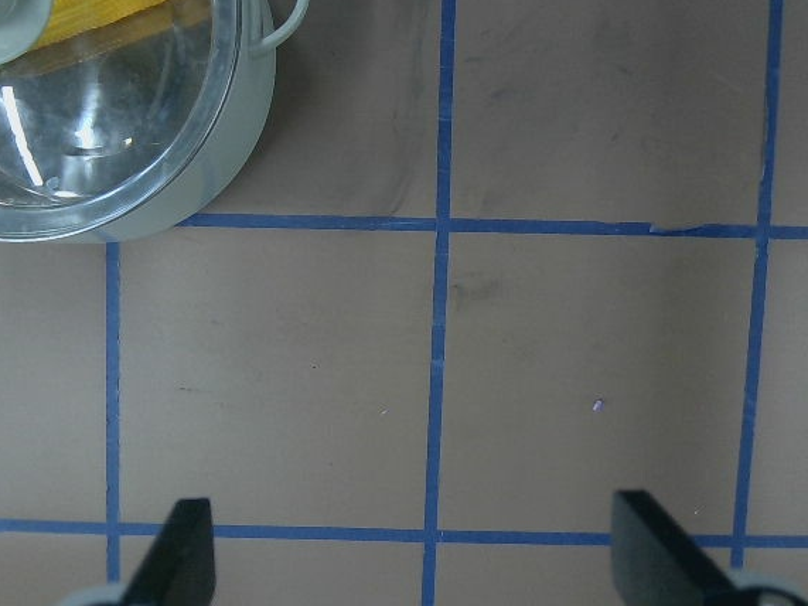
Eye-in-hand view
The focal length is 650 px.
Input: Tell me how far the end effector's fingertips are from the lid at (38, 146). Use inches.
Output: roughly 14.2 inches
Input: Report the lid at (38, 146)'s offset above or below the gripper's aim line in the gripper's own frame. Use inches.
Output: up: 4.3 inches
